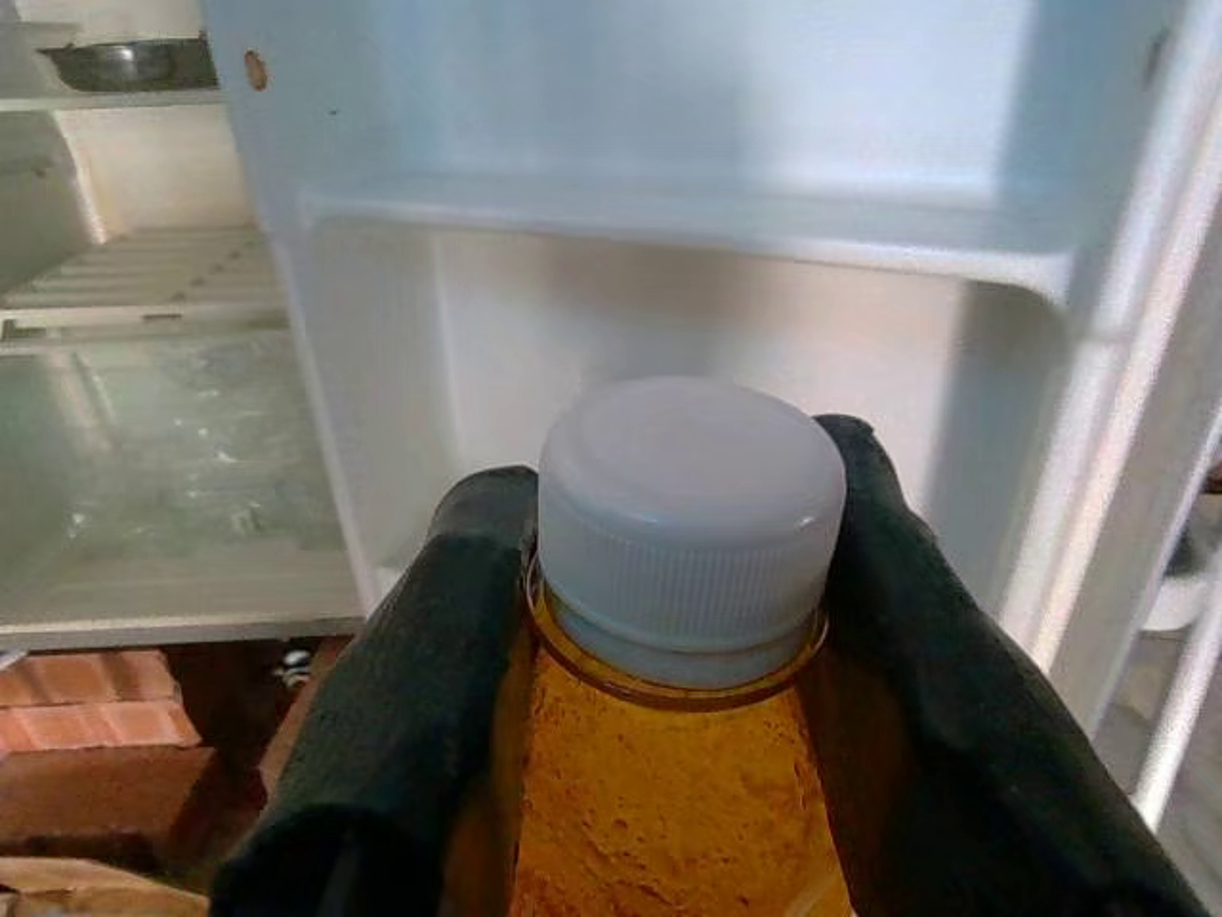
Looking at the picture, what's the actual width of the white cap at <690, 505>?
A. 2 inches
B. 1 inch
B.

